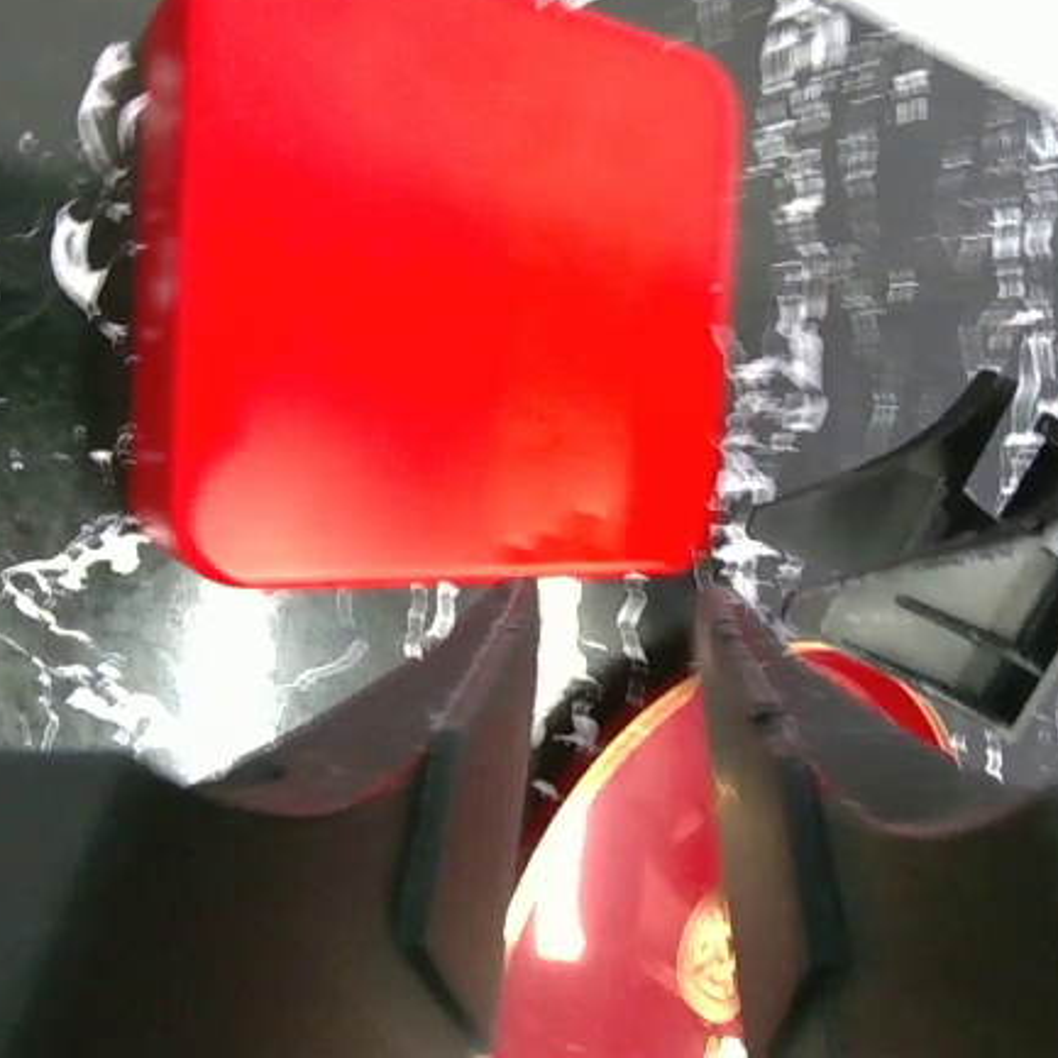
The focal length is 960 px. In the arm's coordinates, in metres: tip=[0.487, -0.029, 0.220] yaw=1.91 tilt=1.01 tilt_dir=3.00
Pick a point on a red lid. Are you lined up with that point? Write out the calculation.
Red lid: pixel (616, 924)
Going straight down, the gripper lands at: (315, 537)
Offset right in the picture ≈ 0.154 m
Offset up in the picture ≈ -0.179 m
Picture right, in the arm's axes = (cos(yaw), sin(yaw)) = (cos(1.91), sin(1.91)) = (-0.333, 0.943)
Picture up, in the arm's axes = (-sin(yaw), cos(yaw)) = (-0.943, -0.333)
Move = offset right × picture right + offset up × picture up = 0.154 × (-0.333, 0.943) + (-0.179) × (-0.943, -0.333) = (0.118, 0.205) m
Target = tip + move = (0.487, -0.029) + (0.118, 0.205) = (0.605, 0.176) m
Length of the move = √(0.118² + 0.205²) = 0.237 m
Lined up (within 0.02 m)? 0.237 ≥ 0.02, so no
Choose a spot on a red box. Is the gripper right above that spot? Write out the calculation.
Red box: pixel (438, 208)
Going straight down, the gripper lands at: (315, 537)
Offset right in the picture ≈ 0.034 m
Offset up in the picture ≈ 0.095 m
Picture right, in the arm's axes = (cos(yaw), sin(yaw)) = (cos(1.91), sin(1.91)) = (-0.333, 0.943)
Picture up, in the arm's axes = (-sin(yaw), cos(yaw)) = (-0.943, -0.333)
Move = offset right × picture right + offset up × picture up = 0.034 × (-0.333, 0.943) + 0.095 × (-0.943, -0.333) = (-0.101, 0.000) m
Target = tip + move = (0.487, -0.029) + (-0.101, 0.000) = (0.386, -0.029) m
Length of the move = √((-0.101)² + 0.000²) = 0.101 m
Lined up (within 0.02 m)? 0.101 ≥ 0.02, so no
